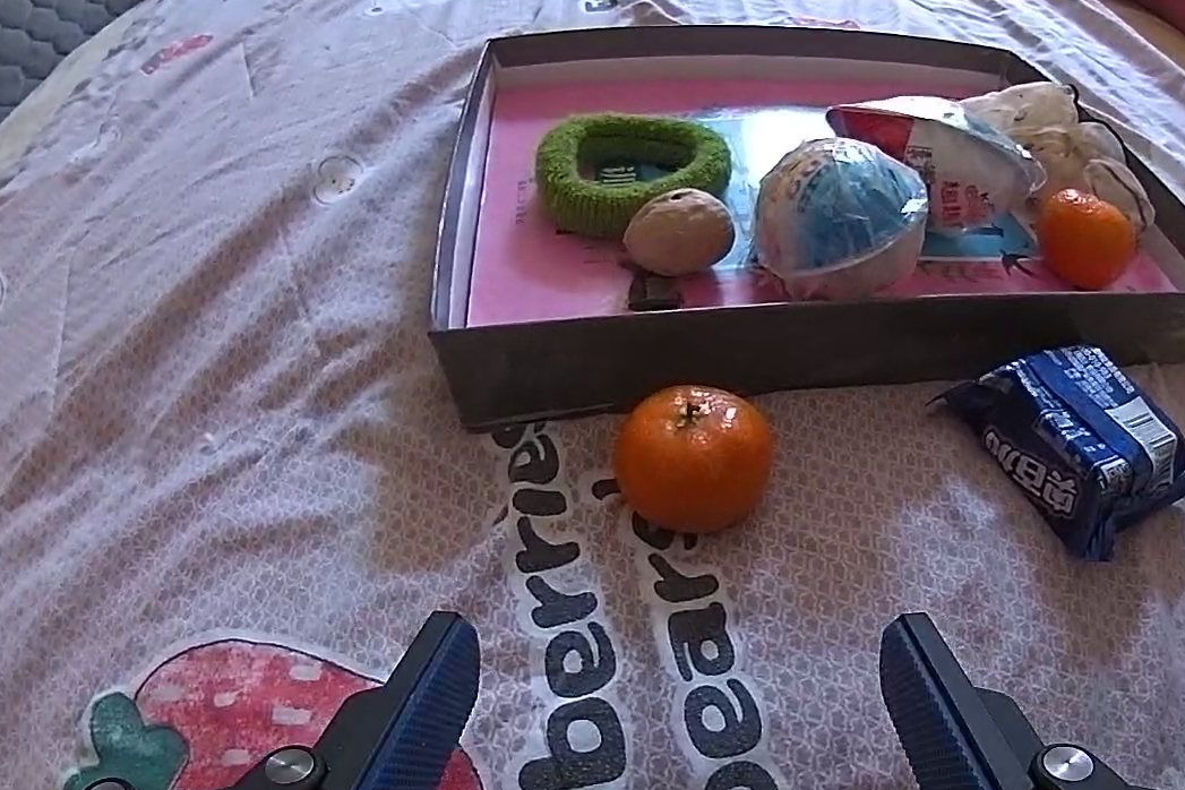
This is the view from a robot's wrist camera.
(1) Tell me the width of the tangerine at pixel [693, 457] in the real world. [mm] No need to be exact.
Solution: 38
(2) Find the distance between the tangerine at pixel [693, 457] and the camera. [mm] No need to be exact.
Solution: 161
